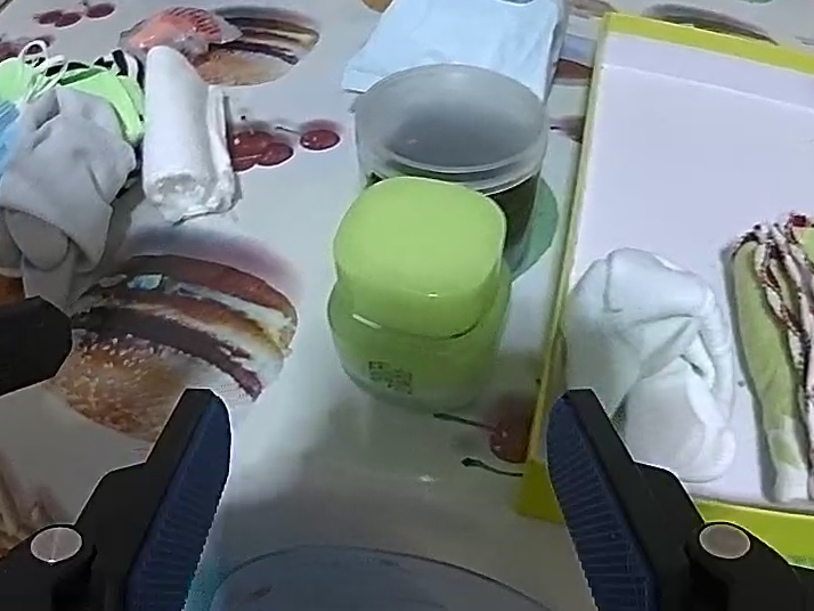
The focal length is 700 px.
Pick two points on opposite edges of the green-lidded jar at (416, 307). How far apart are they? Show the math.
True size ≈ 6.9 cm
Edges: (404, 401), (433, 180)
Apparent size = √((433 − 404)² + (401 − 180)²) = 223 px
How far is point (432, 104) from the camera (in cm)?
25.5
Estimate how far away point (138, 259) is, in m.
0.283
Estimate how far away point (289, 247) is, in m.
0.286
